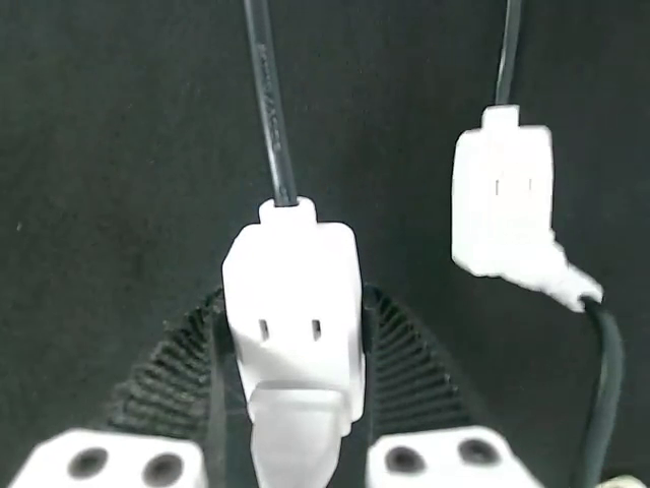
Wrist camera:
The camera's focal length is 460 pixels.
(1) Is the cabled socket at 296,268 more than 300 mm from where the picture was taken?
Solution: no
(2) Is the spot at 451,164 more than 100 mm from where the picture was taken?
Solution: yes
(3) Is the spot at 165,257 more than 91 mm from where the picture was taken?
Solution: yes
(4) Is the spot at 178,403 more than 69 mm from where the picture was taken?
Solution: yes
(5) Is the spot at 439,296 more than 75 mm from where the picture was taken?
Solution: yes
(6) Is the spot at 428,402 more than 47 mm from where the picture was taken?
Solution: yes
